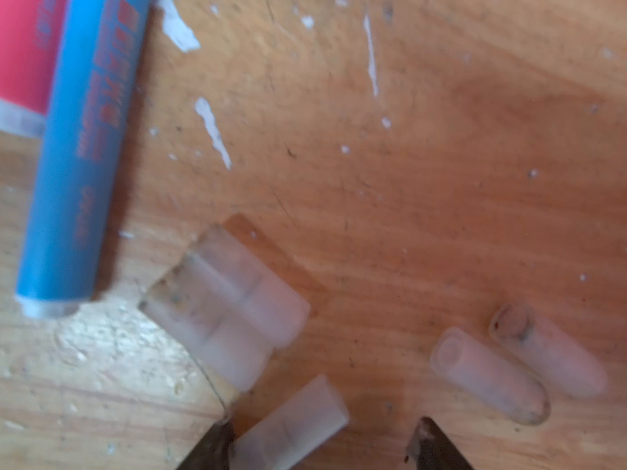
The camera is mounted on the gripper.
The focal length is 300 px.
How close are the fingertips to the blue pen seen at (74, 163), distance-wise?
Answer: 9.6 centimeters
